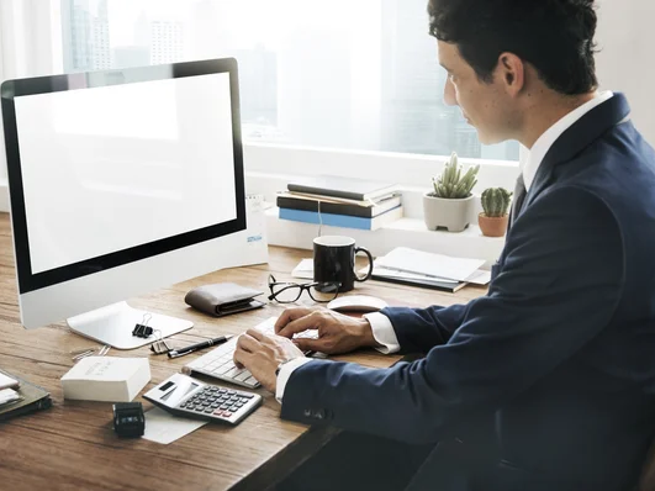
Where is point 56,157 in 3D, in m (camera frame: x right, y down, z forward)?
(-0.48, -0.16, 1.72)

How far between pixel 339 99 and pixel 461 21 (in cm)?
132

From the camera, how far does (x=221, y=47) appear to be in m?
2.89

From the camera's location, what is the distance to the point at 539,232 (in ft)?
4.42

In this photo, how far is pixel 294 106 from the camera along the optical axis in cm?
285

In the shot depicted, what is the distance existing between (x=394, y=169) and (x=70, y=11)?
120 cm

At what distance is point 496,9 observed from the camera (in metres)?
1.43

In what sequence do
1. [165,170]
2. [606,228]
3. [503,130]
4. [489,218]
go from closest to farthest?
[606,228] < [503,130] < [165,170] < [489,218]

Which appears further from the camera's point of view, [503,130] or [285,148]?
[285,148]

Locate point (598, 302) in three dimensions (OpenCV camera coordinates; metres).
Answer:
(0.37, 0.08, 1.32)

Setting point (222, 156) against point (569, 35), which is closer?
point (569, 35)

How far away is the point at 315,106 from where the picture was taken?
281cm

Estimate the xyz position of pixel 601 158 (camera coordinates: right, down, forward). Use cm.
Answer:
(39, -12, 139)

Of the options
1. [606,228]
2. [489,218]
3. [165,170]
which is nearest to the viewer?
[606,228]

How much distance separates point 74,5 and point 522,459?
2.23 metres

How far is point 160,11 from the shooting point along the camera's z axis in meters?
2.92

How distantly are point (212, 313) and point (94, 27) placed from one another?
55.9 inches

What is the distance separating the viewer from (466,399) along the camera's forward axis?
139cm

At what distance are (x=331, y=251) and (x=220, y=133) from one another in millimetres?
359

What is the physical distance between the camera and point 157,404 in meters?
1.52

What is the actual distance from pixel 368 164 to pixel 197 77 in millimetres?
830

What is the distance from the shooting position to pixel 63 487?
1.27 meters

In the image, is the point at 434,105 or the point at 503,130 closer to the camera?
the point at 503,130
